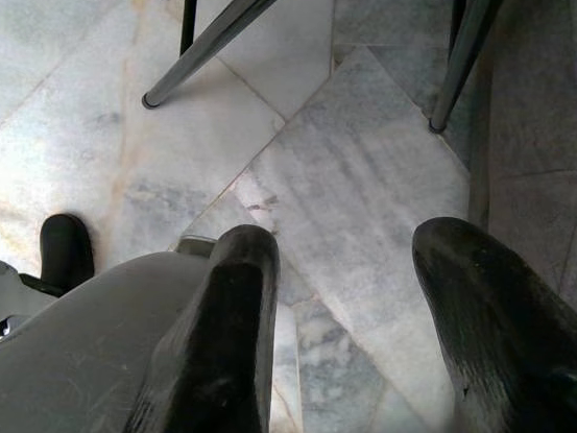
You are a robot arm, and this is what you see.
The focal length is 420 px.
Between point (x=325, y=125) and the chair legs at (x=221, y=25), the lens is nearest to the chair legs at (x=221, y=25).
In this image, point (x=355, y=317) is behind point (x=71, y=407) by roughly 557 mm.
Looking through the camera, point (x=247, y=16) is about 329 mm away.
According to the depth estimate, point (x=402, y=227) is 655 mm from the camera.
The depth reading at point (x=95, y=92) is 629 mm.
